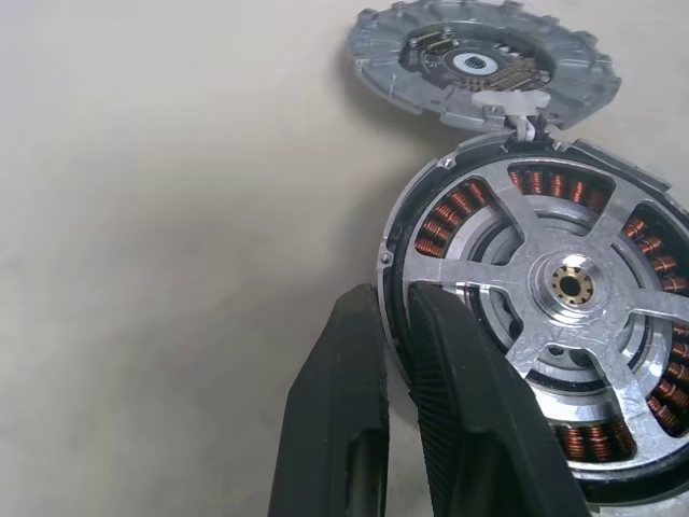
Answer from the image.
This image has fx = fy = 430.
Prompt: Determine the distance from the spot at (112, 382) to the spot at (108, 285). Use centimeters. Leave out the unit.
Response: 3.0

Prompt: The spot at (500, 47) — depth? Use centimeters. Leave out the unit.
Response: 16.9

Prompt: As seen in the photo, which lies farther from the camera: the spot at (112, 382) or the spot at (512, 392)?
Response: spot at (112, 382)

